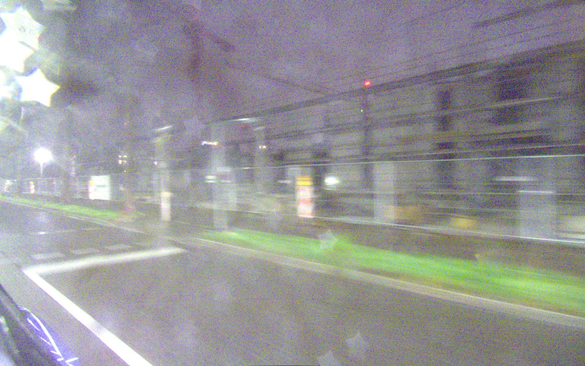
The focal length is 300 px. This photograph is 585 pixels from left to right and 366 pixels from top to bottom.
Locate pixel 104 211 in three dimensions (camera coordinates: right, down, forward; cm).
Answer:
(-865, 135, 1437)

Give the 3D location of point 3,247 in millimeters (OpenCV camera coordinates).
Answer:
(-6998, 1566, 7481)

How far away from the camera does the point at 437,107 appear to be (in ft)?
51.6

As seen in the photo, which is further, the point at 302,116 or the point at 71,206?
the point at 302,116

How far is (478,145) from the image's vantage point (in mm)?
14577

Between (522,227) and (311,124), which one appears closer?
(522,227)

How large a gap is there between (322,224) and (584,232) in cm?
649

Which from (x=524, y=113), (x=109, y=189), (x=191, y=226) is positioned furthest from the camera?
(x=109, y=189)

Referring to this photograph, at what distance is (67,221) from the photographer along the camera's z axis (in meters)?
12.7

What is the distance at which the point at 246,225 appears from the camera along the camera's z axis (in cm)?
977

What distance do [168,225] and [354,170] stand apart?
1293 cm

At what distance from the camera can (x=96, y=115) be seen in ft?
64.2

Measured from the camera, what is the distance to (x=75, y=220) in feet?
42.6

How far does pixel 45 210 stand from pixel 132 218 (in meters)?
9.28

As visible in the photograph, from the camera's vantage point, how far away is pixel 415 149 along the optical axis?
1643 cm

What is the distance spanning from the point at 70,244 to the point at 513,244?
10.8 metres

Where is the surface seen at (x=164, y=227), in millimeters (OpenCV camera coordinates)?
(-4271, 1509, 10501)

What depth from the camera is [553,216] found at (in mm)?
11985

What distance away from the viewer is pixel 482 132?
15.8 metres

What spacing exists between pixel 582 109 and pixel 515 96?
102 inches

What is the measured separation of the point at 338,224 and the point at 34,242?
28.1 feet

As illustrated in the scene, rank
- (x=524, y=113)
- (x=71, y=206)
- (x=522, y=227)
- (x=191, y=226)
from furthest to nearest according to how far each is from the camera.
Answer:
1. (x=71, y=206)
2. (x=524, y=113)
3. (x=522, y=227)
4. (x=191, y=226)

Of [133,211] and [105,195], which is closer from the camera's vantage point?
[133,211]
